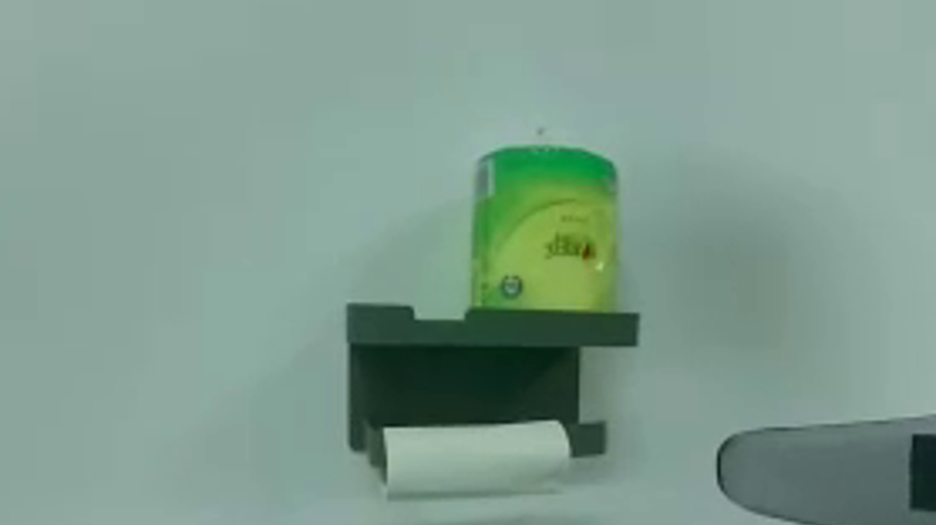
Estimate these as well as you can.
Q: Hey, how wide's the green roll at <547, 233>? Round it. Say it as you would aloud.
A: nine centimetres
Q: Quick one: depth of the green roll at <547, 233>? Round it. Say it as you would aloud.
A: twenty-eight centimetres
